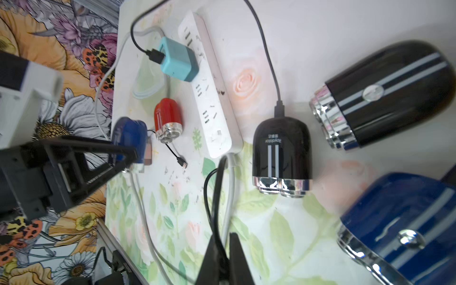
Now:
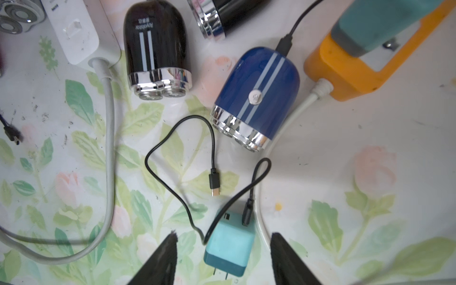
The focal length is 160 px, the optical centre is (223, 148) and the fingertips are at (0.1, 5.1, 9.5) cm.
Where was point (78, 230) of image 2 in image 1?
[193, 270]
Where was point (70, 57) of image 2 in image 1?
[210, 153]
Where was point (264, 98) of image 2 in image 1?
[427, 246]
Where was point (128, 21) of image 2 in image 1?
[259, 135]
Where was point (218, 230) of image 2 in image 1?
out of view
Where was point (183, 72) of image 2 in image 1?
[305, 182]
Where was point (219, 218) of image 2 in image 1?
out of view
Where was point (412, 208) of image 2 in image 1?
out of view
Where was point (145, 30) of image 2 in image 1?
[273, 144]
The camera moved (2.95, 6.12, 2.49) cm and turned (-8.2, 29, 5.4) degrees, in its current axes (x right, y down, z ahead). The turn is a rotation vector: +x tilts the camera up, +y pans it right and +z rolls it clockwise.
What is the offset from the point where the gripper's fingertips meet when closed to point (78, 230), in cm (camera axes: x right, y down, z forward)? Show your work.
Match in image 1: (193, 270)
Lens distortion: small
Without the rotation = (193, 270) rotated by (8.2, -29, -5.4) degrees = (114, 266)
Disparity in x = 114 - 78 = 36 px
Pixels from centre = 114 - 223 = -109 px
Depth = (focal length * move right - pixels from centre * move ahead) / disparity = (160 * 2.95 - (-109) * 2.49) / 36 = (472 - (-271.41)) / 36 = 743.41 / 36 = 20.7 cm
Right of the camera ~ -18.9 cm
Down from the camera ~ 9.7 cm
From the fingertips = (right, down, depth) - fingertips = (-18.9, 9.7, 20.7) - (0.1, 5.1, 9.5) = (-19.0, 4.6, 11.2) cm
If I closed now, would that point be between the fingertips? no
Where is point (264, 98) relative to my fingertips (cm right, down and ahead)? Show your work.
Match in image 1: (427, 246)
Lens distortion: small, but non-square pixels can throw off triangulation
Estimated depth ~ 11.8 cm
Right of the camera ~ 3.0 cm
Down from the camera ~ -3.5 cm
From the fingertips = (right, down, depth) - fingertips = (3.0, -3.5, 11.8) - (0.1, 5.1, 9.5) = (2.9, -8.6, 2.3) cm
If I closed now, would that point be between the fingertips? no
